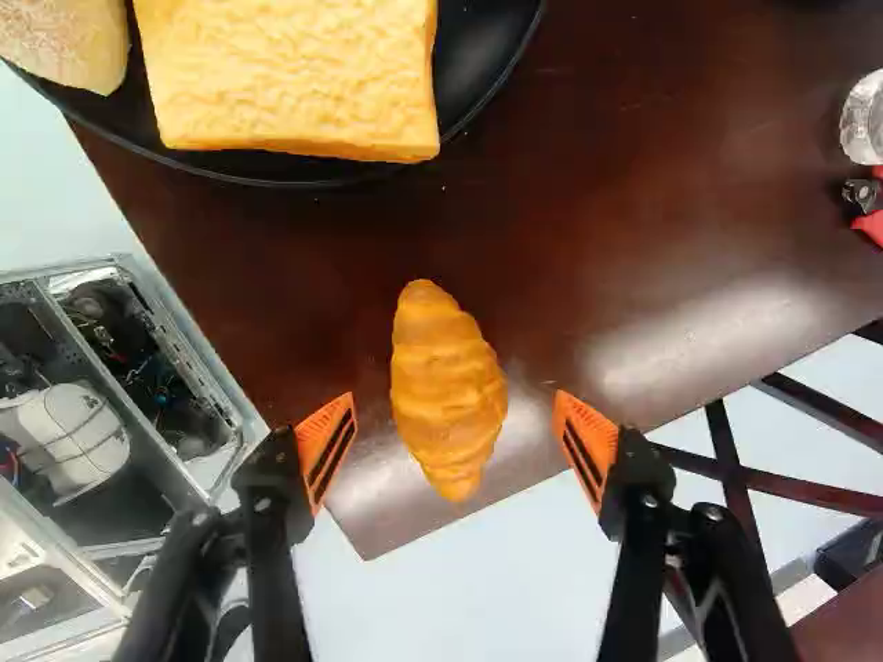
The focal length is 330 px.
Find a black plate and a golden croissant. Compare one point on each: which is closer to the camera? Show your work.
Black plate: pixel (483, 37), depth ≈ 14.8 cm
Golden croissant: pixel (449, 382), depth ≈ 16.9 cm
Comparison: 14.8 < 16.9
Closer: black plate
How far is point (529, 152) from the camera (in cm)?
18.0
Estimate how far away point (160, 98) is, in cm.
11.8
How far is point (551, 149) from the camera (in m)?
0.182
